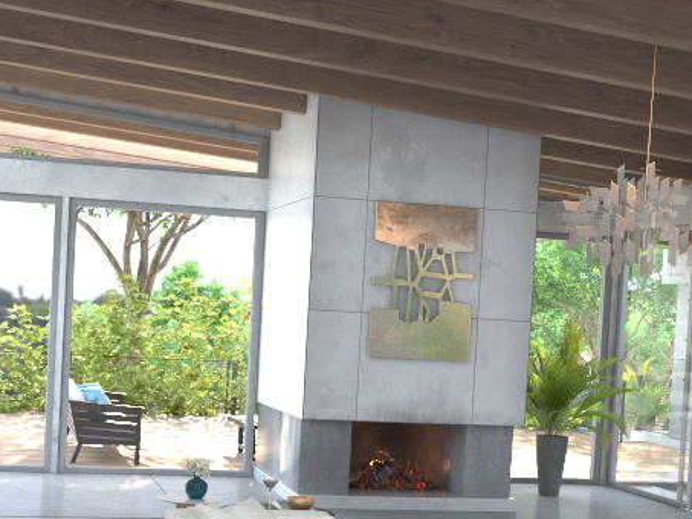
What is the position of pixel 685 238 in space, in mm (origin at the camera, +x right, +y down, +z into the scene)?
(1596, -94, 6406)

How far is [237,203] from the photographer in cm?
1358

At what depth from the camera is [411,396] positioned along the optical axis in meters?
11.8

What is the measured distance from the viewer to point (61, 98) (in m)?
13.3

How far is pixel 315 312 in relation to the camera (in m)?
11.6

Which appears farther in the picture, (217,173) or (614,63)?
(217,173)

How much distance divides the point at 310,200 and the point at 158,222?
231 centimetres

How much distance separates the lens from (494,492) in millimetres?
12105

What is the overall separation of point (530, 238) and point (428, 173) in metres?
1.11

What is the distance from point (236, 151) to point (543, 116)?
348 cm

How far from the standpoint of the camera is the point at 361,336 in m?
11.7

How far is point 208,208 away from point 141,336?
1.44 metres

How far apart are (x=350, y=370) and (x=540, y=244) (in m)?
3.60

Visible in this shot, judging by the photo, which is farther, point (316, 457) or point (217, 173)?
point (217, 173)

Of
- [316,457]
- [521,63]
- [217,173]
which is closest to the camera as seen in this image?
[521,63]

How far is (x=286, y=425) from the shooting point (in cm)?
1226

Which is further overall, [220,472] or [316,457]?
[220,472]

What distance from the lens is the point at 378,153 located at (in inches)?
464

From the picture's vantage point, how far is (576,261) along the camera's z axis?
1454 centimetres

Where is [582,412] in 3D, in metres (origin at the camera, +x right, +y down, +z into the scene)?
(2.37, 1.54, 13.49)

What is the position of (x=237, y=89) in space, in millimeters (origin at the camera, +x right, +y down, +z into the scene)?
(-946, -1475, 11974)

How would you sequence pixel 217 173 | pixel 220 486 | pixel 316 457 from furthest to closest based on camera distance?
pixel 217 173
pixel 220 486
pixel 316 457

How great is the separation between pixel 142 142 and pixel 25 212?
1332 millimetres
